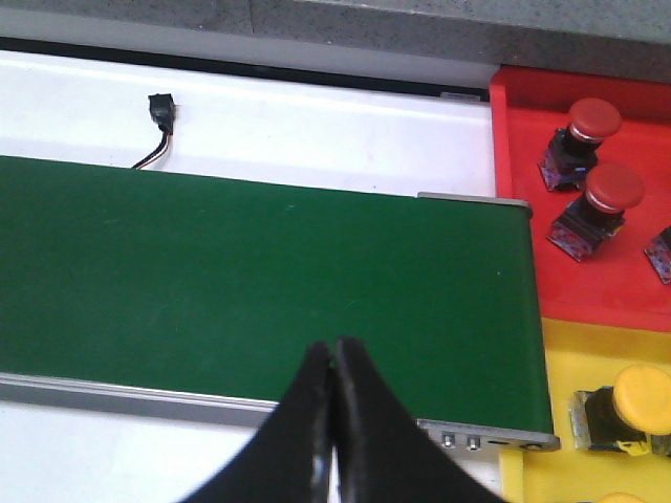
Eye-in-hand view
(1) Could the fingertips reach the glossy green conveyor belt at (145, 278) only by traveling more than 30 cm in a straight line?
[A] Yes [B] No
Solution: B
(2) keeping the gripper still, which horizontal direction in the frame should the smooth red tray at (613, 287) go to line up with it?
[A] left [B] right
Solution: A
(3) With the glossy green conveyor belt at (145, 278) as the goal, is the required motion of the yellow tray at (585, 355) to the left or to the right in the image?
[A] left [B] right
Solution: A
